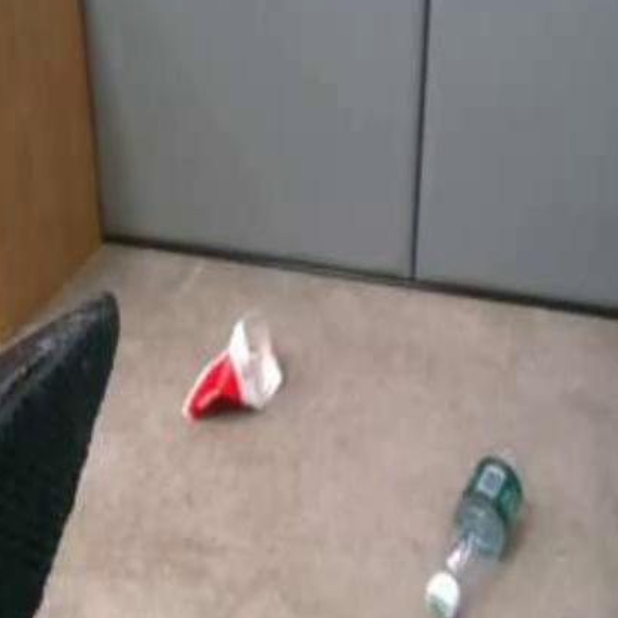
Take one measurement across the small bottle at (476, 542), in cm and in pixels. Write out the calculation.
Real size: about 5.5 cm
Edge pixels: (452, 534), (503, 553)
Size in the image = sqrt((503 - 452)^2 + (553 - 534)^2) = 54 px
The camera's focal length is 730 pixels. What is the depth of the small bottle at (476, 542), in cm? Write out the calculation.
Distance = focal length * real size / size in the image = 730 * 5.5 / 54 = 74.4 cm
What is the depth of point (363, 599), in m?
0.709
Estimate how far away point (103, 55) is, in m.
1.210
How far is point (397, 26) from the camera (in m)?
1.103
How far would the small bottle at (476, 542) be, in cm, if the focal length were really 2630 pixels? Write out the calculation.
Distance = focal length * real size / size in the image = 2630 * 5.5 / 54 = 267.9 cm
